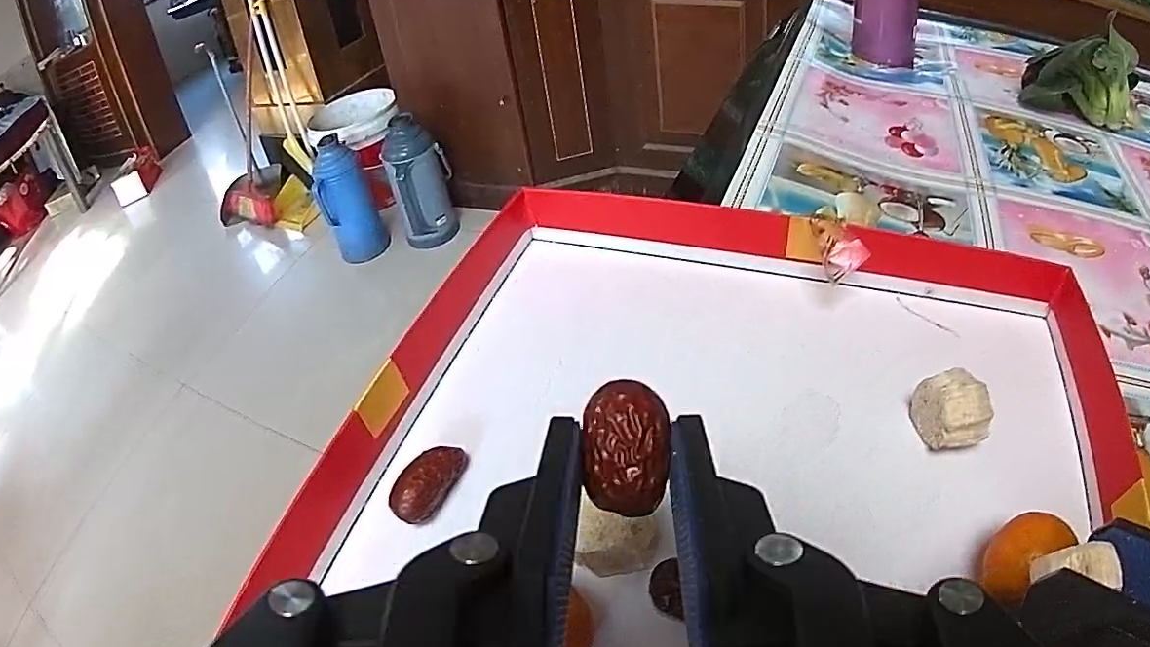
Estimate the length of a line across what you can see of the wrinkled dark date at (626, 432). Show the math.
Real size ≈ 2.7 cm
Edges: (626, 380), (626, 515)
Size in the image = 515 − 380 = 135 px
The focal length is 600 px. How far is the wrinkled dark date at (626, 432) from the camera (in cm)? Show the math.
Distance from the camera = focal length × real size ÷ size in the image = 600 × 2.7 ÷ 135 = 12.0 cm
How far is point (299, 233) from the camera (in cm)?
173.3
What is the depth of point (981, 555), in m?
0.15
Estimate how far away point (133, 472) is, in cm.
103.3
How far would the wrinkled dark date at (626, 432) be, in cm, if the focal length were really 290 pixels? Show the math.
Distance from the camera = focal length × real size ÷ size in the image = 290 × 2.7 ÷ 135 = 5.8 cm
